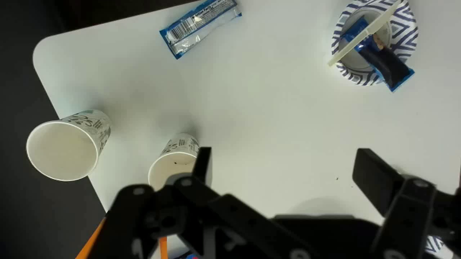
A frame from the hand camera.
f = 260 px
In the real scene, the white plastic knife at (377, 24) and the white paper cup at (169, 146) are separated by 38.1 cm, point to point.
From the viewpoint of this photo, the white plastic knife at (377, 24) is 40.8 cm away.
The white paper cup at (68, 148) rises 9.5 cm from the work surface.
